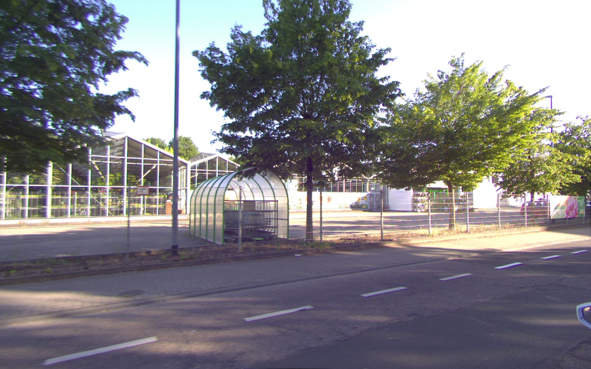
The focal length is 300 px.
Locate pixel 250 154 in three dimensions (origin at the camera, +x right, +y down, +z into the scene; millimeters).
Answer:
(-1493, -978, 9464)

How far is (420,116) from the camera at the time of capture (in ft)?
37.2

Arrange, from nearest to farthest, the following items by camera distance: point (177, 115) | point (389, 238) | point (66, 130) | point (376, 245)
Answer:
point (66, 130) → point (177, 115) → point (376, 245) → point (389, 238)

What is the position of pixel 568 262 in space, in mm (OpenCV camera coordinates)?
(6169, 1659, 6890)

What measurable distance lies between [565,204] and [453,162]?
34.7 ft

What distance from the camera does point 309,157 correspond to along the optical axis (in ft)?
31.5

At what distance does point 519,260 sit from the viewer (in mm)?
7170

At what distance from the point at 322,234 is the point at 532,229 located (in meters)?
12.1

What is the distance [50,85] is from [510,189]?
21732mm

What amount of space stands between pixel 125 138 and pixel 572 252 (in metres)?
22.1

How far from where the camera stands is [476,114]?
11469 millimetres

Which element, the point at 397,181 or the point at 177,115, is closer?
the point at 177,115

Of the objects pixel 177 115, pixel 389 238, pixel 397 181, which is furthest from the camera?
pixel 397 181

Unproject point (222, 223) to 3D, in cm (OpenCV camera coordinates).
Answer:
(-227, 105, 911)

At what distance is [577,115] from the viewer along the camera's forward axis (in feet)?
69.4

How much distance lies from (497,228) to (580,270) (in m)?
8.19

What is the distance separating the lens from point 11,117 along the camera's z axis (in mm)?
6268

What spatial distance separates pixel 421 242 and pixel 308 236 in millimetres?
3994

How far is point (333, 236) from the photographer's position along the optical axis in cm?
1090

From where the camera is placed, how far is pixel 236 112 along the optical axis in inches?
352

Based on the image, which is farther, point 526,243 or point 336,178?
point 526,243

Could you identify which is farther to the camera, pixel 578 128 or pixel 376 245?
pixel 578 128

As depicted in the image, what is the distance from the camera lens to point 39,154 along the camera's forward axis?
5784 millimetres
